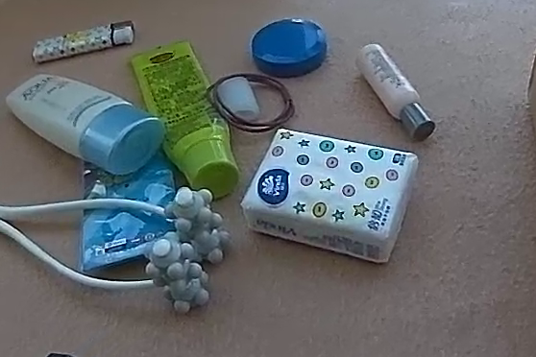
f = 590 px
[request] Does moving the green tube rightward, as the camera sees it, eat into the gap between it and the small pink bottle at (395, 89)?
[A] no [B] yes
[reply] [B]
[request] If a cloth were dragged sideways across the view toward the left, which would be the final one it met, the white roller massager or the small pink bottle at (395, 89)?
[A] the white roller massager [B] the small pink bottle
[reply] [A]
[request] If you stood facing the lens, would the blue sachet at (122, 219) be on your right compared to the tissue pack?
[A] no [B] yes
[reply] [B]
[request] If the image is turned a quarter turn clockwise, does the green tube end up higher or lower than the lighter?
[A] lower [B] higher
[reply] [A]
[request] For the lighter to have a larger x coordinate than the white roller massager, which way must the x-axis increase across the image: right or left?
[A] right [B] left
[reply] [B]
